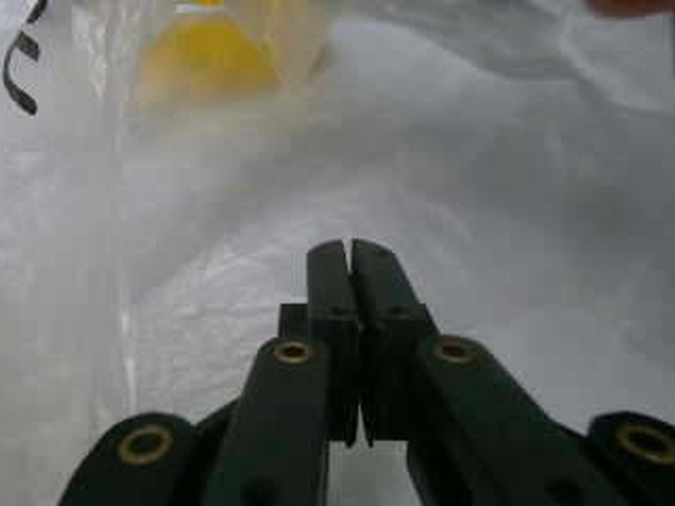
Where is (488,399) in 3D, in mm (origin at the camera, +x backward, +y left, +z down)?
(-62, -20, 19)

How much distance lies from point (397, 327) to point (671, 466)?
3.9 centimetres

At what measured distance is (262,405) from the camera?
0.06 m

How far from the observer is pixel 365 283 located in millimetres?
94

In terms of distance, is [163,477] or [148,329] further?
[148,329]

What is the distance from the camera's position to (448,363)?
0.07m

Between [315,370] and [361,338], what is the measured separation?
21mm

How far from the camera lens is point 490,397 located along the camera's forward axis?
0.206 feet

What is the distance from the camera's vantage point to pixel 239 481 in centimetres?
4.8

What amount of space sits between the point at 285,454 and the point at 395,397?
3.2 centimetres

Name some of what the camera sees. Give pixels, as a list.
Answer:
- plastic bag [507, 211]

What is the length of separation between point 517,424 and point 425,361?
16mm

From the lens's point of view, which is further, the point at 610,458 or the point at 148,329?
the point at 148,329

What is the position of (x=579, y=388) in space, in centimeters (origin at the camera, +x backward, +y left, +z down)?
(-15.9, -8.0, 4.5)

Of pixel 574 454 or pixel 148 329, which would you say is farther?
pixel 148 329

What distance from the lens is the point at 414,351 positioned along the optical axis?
0.244 feet

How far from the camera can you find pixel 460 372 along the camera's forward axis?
6.8 centimetres

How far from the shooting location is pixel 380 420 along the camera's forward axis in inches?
3.16
